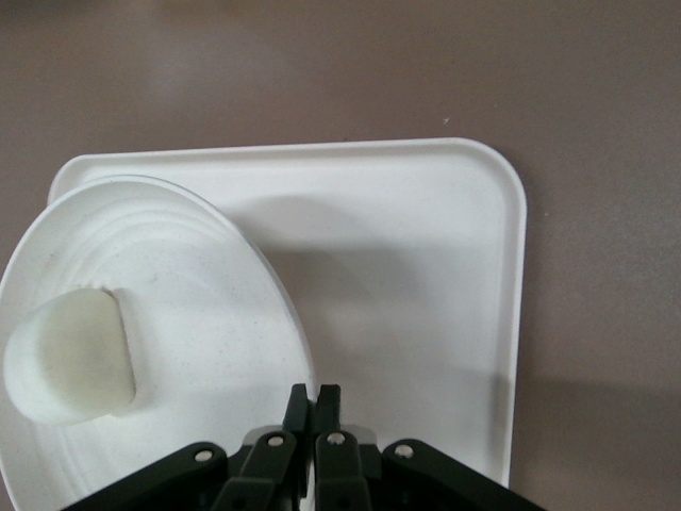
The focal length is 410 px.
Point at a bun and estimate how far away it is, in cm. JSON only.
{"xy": [69, 358], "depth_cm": 17.6}
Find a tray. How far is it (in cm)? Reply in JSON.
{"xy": [426, 276], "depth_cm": 20.3}
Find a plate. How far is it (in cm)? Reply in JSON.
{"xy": [192, 289], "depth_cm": 18.8}
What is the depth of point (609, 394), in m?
0.177
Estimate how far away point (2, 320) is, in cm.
19.4
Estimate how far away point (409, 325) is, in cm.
20.4
